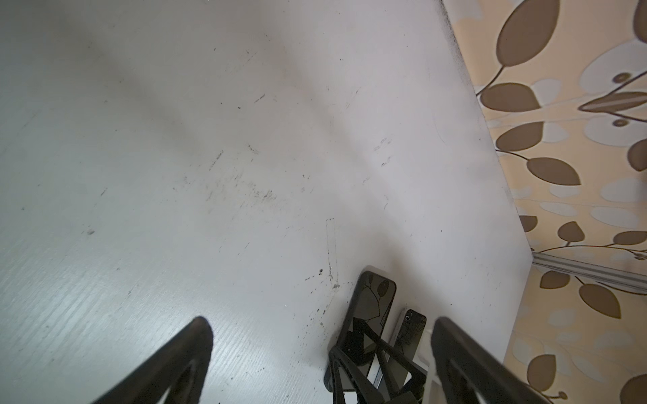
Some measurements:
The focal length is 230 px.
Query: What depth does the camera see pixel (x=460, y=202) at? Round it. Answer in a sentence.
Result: The z-distance from the camera to pixel (x=460, y=202) is 46 cm.
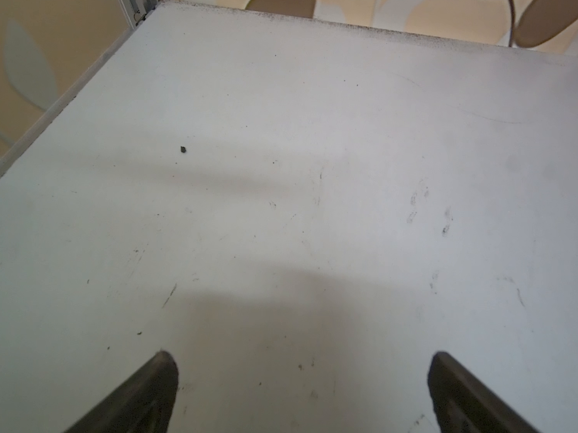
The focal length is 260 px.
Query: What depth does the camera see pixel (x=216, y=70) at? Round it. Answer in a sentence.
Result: The z-distance from the camera to pixel (x=216, y=70) is 27 cm.
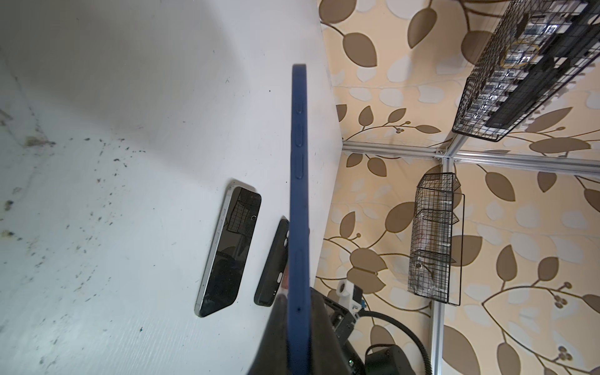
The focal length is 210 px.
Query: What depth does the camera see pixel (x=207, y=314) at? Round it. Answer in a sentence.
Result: The z-distance from the camera to pixel (x=207, y=314) is 24 cm.
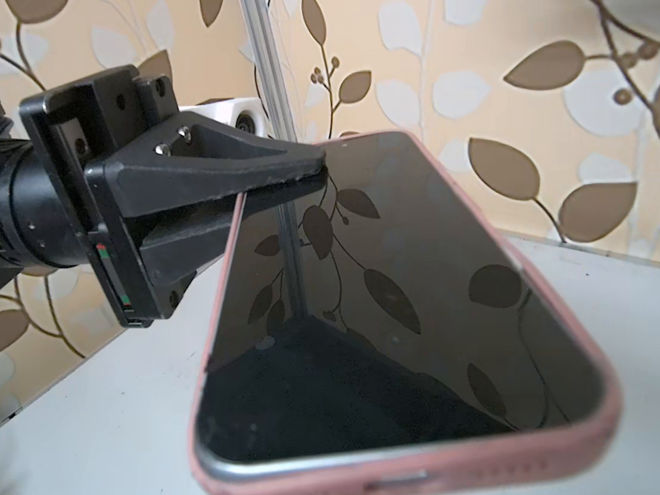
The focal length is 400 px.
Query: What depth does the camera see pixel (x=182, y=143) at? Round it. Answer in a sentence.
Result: The z-distance from the camera to pixel (x=182, y=143) is 17 cm.
